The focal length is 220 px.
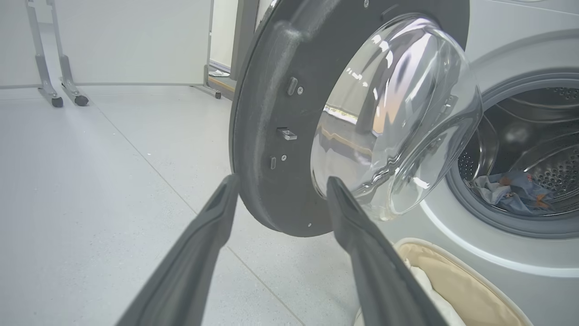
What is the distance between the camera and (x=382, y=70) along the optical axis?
24.5 cm

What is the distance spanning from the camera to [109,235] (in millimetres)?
615

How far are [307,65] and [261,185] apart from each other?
121mm

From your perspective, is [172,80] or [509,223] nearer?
[509,223]

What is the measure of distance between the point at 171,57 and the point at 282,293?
5.724 ft

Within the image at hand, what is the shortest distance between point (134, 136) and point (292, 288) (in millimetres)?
1022

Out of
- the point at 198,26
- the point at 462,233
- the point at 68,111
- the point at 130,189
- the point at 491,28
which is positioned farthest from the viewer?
the point at 198,26

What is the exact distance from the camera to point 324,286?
61.2cm

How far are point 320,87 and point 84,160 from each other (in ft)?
3.52

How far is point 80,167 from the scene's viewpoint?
32.45 inches

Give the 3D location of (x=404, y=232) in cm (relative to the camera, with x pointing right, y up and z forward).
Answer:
(32.4, -21.2, 61.6)

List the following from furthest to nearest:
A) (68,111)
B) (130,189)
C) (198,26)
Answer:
(198,26) > (68,111) > (130,189)

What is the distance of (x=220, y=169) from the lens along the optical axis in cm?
99.1

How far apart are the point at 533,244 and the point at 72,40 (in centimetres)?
210.7

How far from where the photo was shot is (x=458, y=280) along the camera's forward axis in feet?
1.69

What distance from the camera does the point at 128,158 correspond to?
92.9 cm

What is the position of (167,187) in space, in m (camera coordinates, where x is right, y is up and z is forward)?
(-0.452, -0.118, 0.829)

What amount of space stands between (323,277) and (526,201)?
538mm

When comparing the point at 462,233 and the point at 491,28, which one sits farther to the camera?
the point at 462,233

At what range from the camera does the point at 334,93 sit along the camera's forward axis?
233 millimetres

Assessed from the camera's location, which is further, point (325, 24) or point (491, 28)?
point (491, 28)

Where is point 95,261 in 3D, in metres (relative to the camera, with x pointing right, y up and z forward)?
(-0.491, -0.268, 0.544)

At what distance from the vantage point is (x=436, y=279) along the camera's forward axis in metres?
0.55
